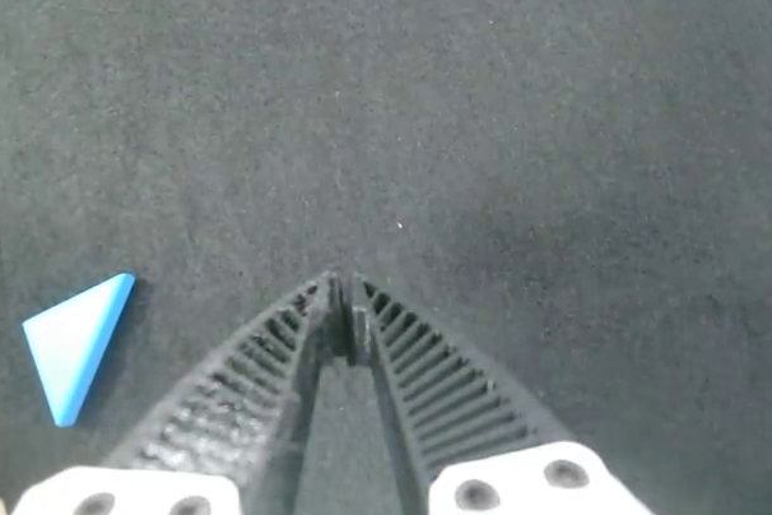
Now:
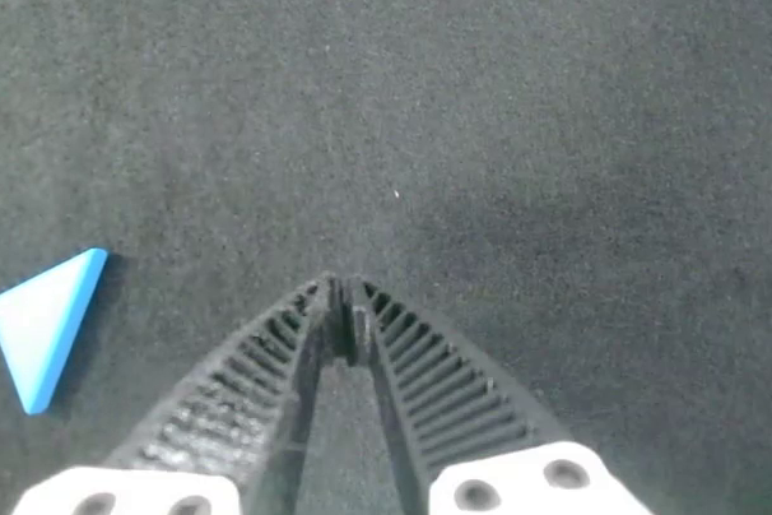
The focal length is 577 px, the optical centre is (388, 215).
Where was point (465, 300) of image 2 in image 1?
[462, 323]
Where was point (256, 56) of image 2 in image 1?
[273, 101]
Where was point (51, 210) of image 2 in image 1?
[84, 240]
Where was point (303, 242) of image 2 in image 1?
[314, 269]
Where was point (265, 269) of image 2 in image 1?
[279, 294]
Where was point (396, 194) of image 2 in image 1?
[399, 226]
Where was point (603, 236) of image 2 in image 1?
[587, 265]
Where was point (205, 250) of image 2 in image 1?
[224, 276]
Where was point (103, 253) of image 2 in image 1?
[131, 277]
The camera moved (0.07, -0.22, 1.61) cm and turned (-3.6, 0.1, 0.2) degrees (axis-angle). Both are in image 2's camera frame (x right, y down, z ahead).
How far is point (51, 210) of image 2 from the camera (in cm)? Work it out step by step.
In image 1: (84, 240)
Lens distortion: small
Corrected for the turn = (84, 240) rotated by (3.6, -0.1, -0.2) degrees = (83, 205)
Parallax in x = 83 - 51 = 32 px
Pixels from centre = 83 - 388 = -305 px
Depth = (focal length * move right - pixels from centre * move ahead) / parallax = (577 * 0.07 - (-305) * 1.61) / 32 = (40.39 - (-491.05)) / 32 = 531.44 / 32 = 16.6 cm
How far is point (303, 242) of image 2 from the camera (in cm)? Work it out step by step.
In image 1: (314, 269)
Lens distortion: small
Corrected for the turn = (314, 269) rotated by (3.6, -0.1, -0.2) degrees = (313, 233)
Parallax in x = 313 - 303 = 10 px
Pixels from centre = 313 - 388 = -75 px
Depth = (focal length * move right - pixels from centre * move ahead) / parallax = (577 * 0.07 - (-75) * 1.61) / 10 = (40.39 - (-120.75)) / 10 = 161.14 / 10 = 16.1 cm
